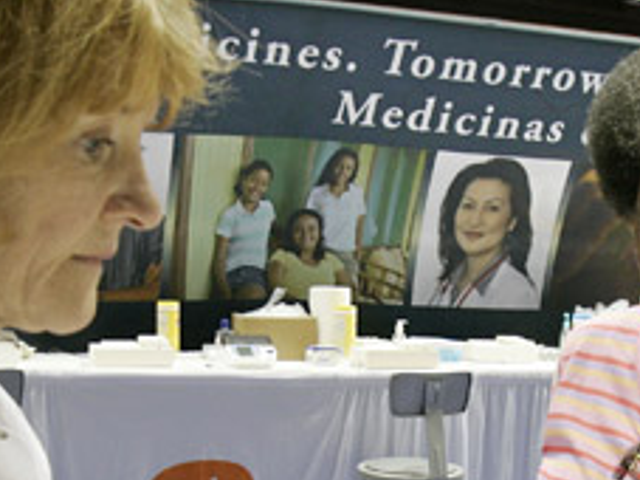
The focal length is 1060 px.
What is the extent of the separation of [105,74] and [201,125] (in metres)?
4.03

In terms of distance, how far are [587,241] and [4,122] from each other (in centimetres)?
509

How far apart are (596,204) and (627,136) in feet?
13.5

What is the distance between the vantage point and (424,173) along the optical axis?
5.11 metres

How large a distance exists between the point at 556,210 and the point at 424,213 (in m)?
0.71

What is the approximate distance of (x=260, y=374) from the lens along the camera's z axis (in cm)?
403

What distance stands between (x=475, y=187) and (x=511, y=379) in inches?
48.6

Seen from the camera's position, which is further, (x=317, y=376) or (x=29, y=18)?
(x=317, y=376)

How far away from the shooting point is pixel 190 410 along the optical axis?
12.9 ft

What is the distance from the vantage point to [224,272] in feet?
16.5

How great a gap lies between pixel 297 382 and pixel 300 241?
3.88 ft

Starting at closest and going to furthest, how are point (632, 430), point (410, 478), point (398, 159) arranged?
point (632, 430), point (410, 478), point (398, 159)

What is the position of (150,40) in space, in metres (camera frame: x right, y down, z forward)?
(-0.12, -0.14, 0.75)

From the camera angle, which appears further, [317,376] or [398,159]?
[398,159]

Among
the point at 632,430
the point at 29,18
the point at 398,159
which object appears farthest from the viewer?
the point at 398,159

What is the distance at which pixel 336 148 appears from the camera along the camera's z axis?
16.2 feet

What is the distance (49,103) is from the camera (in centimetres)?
70

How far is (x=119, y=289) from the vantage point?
492cm

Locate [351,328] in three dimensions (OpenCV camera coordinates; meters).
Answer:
(0.14, 0.39, 4.66)

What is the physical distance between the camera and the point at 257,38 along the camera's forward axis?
184 inches

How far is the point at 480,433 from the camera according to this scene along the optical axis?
4253 millimetres

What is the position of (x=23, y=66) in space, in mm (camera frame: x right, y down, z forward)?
(-183, -106, 682)
